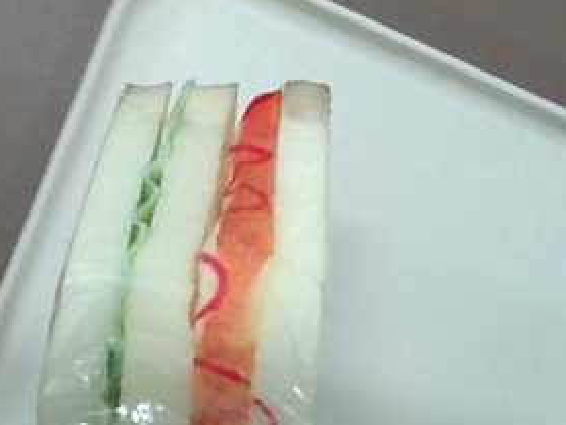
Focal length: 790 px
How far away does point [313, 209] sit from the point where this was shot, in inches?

Depth: 6.4 inches.

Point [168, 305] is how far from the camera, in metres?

The camera is 0.142 metres from point [168, 305].

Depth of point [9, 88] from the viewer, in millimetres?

283 millimetres.

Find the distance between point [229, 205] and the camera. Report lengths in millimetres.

I'd say 162 millimetres.

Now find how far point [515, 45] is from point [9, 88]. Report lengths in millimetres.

Straight line: 186 millimetres.

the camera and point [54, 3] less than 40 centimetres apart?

Yes

